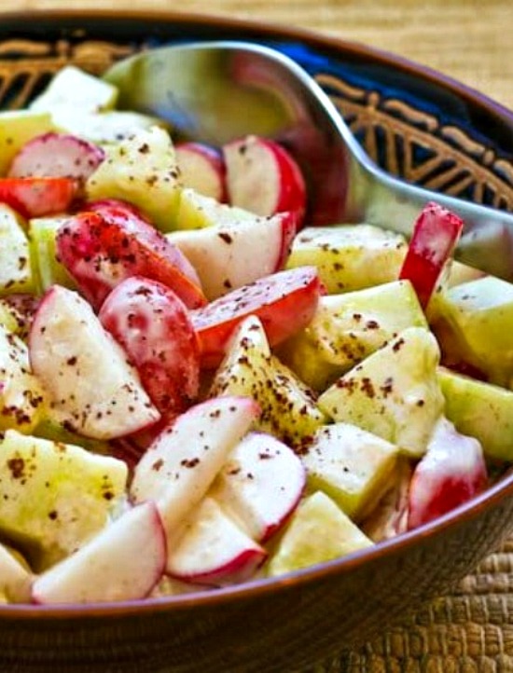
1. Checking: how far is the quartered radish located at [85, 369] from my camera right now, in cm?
About 40.0 cm.
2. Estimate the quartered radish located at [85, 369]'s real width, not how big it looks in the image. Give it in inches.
About 0.6 in.
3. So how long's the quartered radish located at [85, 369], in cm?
About 3.0 cm.
